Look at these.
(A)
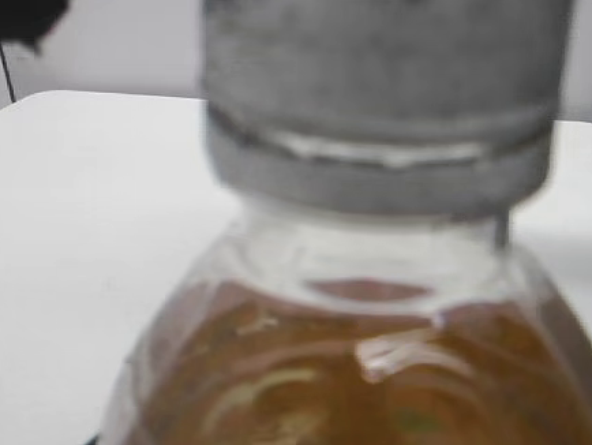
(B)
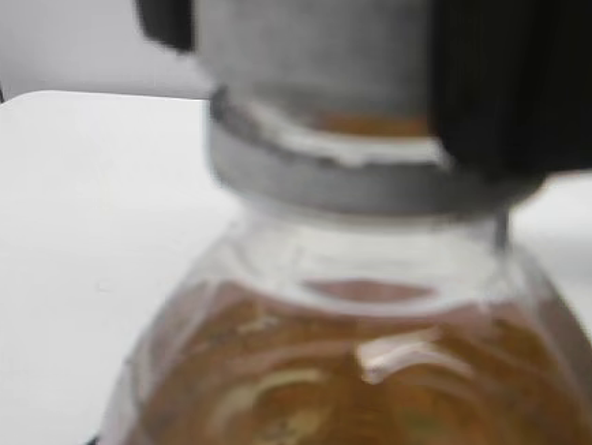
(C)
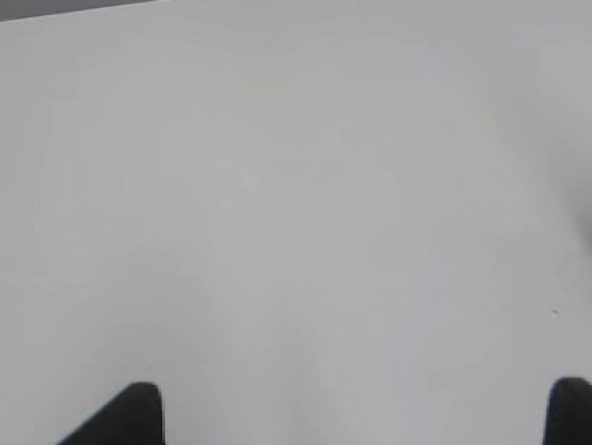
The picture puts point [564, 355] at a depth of 34 cm.
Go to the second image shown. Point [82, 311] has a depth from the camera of 36 cm.
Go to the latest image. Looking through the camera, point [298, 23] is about 56 cm away.
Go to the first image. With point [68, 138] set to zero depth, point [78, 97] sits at 9 cm.
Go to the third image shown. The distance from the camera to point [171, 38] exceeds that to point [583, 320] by 20 cm.
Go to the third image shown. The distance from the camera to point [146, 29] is 56 cm.
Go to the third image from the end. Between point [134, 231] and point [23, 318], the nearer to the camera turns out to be point [23, 318].
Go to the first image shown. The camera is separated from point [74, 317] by 36 cm.
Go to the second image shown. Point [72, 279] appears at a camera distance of 39 cm.
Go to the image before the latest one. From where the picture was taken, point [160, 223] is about 44 cm away.
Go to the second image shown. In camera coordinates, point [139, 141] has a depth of 56 cm.
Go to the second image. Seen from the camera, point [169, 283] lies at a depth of 38 cm.
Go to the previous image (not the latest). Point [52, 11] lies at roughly 65 cm from the camera.
